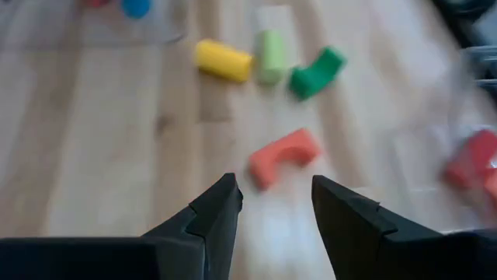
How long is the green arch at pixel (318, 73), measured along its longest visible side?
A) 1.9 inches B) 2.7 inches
B
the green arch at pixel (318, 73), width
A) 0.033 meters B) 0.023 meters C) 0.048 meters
A
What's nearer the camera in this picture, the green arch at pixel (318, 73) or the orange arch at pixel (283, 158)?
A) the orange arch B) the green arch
A
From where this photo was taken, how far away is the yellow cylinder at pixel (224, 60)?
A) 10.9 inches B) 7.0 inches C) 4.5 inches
A
